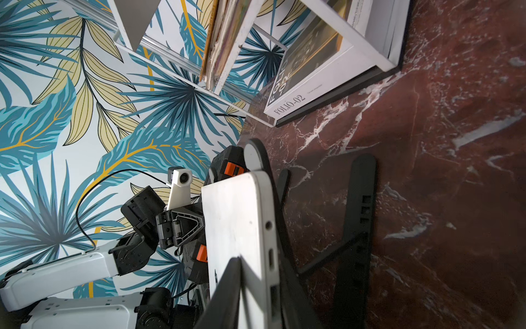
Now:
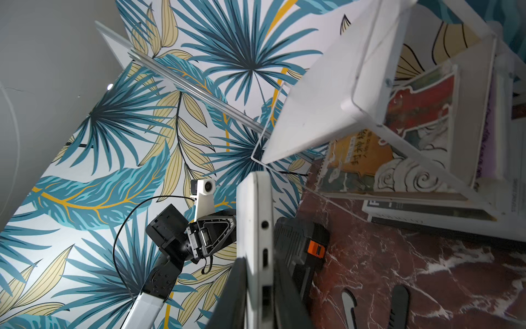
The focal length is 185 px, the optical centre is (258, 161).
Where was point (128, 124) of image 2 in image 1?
[12, 54]
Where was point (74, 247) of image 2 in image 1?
out of view
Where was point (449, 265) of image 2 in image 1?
[319, 131]
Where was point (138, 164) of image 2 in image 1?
[32, 102]
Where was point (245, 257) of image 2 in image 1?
on the gripper
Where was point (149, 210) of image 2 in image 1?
[54, 155]
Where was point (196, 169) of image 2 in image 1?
[112, 109]
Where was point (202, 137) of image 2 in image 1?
[117, 73]
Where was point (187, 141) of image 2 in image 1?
[98, 77]
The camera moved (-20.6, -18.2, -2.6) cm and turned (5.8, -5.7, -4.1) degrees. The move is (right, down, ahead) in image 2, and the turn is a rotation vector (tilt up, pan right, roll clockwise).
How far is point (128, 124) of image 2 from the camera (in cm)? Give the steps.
Match in image 1: (12, 54)
Lens distortion: small, but non-square pixels can throw off triangulation
Depth ≈ 75.3 cm
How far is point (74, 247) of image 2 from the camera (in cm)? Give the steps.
Match in image 1: out of view, so can't triangulate
Depth ≈ 64.7 cm
